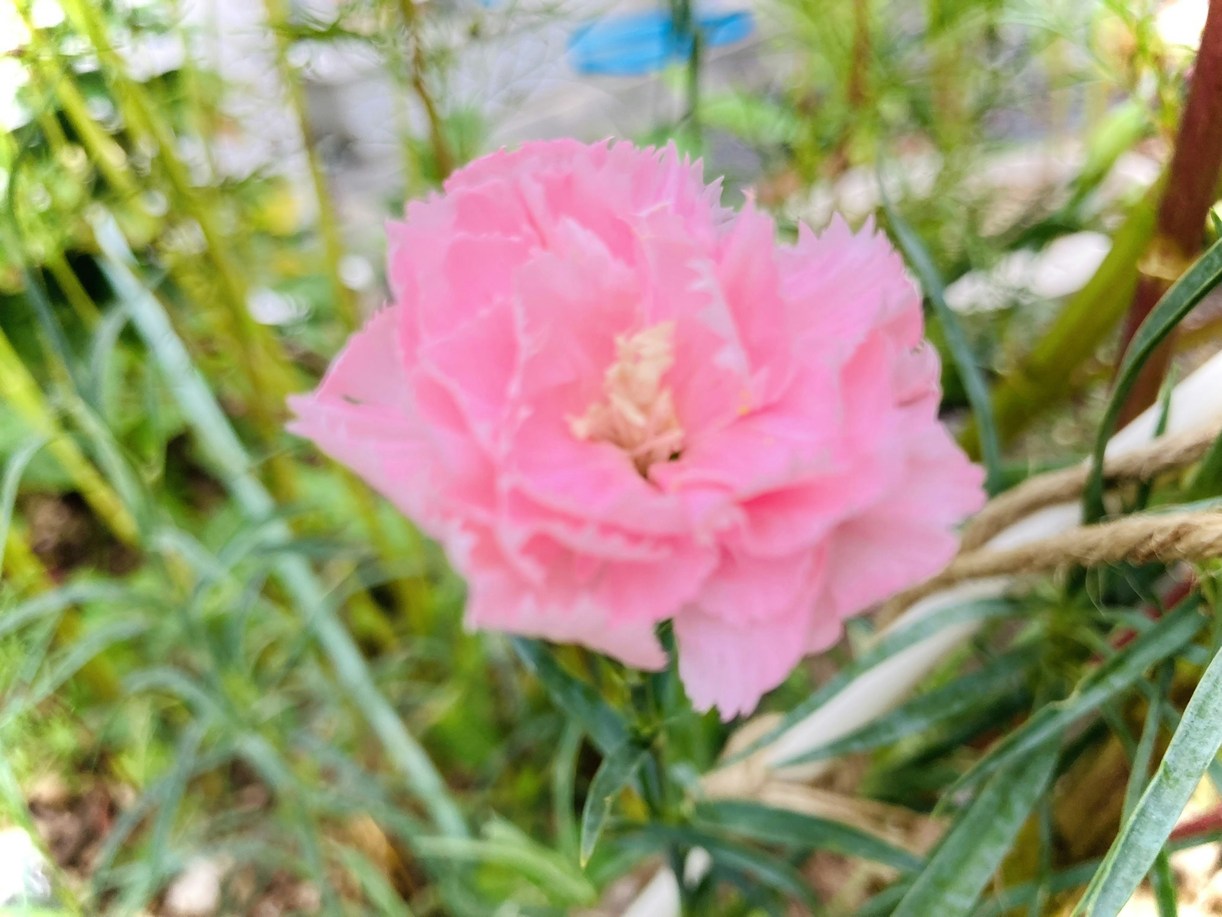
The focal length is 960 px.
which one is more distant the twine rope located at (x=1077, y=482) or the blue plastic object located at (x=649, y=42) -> I think the blue plastic object.
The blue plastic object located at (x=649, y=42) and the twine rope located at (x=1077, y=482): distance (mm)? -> Close to 184 mm.
